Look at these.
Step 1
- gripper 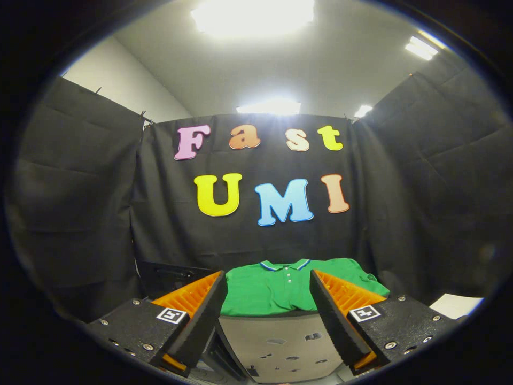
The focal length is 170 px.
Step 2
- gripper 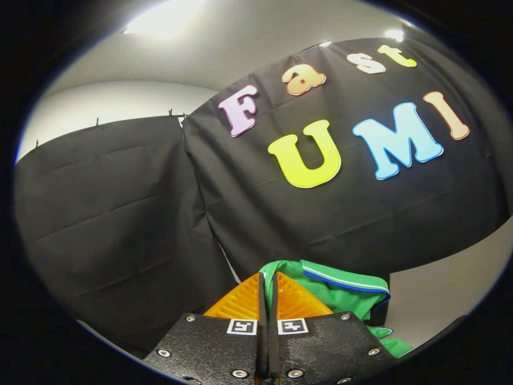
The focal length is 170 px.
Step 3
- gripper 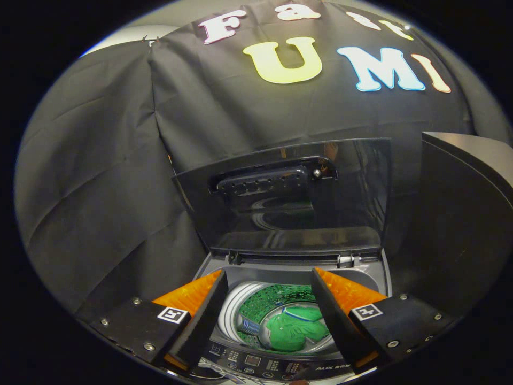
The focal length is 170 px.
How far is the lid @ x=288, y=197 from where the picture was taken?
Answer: 0.27m.
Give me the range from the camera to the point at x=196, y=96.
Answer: 0.61m.
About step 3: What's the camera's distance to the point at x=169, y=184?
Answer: 0.68m.
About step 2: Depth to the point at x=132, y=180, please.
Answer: 0.76m.
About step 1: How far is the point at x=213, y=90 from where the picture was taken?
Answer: 2.38m.
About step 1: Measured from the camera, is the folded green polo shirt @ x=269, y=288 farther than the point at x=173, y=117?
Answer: No.
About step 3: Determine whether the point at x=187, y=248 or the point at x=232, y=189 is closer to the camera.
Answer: The point at x=232, y=189.
